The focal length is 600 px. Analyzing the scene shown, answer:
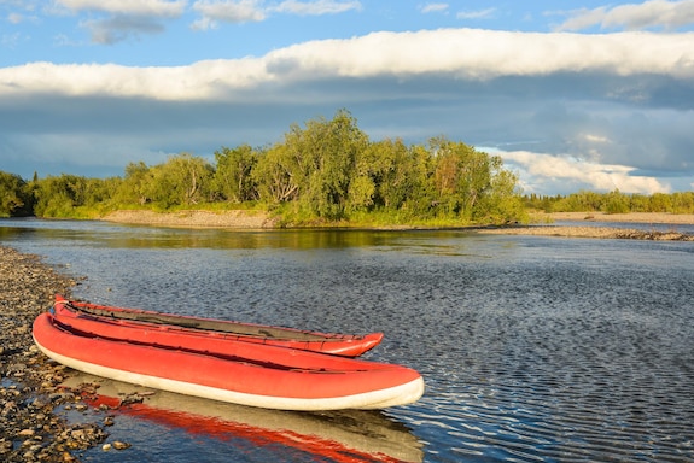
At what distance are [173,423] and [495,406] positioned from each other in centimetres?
766

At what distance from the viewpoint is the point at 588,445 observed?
12.3 m

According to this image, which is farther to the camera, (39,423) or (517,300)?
(517,300)

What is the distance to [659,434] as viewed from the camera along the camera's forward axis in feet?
42.5

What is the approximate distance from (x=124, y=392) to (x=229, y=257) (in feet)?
126

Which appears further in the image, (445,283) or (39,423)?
(445,283)

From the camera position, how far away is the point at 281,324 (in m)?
24.6

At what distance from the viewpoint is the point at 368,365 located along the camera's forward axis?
13.8 meters

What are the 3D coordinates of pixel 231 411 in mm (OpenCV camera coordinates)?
(-2783, 4339, 14420)

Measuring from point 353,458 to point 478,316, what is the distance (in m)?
16.3

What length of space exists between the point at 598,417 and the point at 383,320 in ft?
41.8

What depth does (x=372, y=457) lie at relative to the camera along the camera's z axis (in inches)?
471

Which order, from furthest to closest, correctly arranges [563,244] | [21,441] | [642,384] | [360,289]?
[563,244] > [360,289] > [642,384] > [21,441]

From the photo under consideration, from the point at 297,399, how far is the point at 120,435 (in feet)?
12.4

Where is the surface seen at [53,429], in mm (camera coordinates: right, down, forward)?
(-6071, 4113, 12465)

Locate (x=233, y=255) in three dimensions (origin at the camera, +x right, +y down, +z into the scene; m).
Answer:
(-10.62, 2.22, 56.21)

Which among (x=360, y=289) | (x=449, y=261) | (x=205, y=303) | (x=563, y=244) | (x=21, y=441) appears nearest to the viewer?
(x=21, y=441)

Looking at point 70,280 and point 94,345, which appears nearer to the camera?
point 94,345

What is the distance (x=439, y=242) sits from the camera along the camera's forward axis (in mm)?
76619

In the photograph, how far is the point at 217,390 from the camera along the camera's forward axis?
14.4m

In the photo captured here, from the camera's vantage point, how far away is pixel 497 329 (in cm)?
2416

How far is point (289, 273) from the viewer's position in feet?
140

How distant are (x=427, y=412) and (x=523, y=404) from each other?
254cm
